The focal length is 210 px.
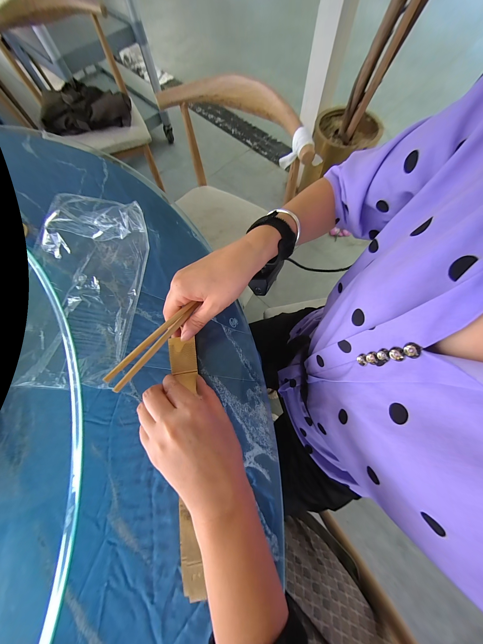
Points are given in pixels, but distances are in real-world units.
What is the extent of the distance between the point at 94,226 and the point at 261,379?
33.7 cm

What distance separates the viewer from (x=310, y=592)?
38.6 centimetres

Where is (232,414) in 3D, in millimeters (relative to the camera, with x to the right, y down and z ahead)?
(-11, 117, 270)

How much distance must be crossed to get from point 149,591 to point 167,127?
6.670ft

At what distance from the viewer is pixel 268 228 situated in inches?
9.77

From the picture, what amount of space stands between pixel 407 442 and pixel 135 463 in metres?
0.283

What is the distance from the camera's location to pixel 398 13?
640 millimetres

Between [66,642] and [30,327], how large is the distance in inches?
13.82

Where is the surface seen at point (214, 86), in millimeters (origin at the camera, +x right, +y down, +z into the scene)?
(-72, -627, 570)

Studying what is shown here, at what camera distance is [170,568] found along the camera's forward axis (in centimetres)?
22.4

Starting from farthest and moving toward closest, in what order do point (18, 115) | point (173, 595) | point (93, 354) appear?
point (18, 115), point (93, 354), point (173, 595)

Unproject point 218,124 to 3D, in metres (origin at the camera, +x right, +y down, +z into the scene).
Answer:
(-0.170, -1.488, 1.606)

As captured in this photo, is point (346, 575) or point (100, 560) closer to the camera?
point (100, 560)

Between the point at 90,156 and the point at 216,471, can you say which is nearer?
the point at 216,471

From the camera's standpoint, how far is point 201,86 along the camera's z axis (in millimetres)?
575

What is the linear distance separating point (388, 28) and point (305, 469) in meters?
1.282

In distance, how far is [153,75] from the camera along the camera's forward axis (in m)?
1.238

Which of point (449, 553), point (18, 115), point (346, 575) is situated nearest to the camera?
point (449, 553)

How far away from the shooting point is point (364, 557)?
76.4 cm

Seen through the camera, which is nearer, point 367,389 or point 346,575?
point 367,389

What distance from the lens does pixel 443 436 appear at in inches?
5.83

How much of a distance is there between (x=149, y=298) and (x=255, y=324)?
1.069ft

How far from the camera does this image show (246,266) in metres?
0.225
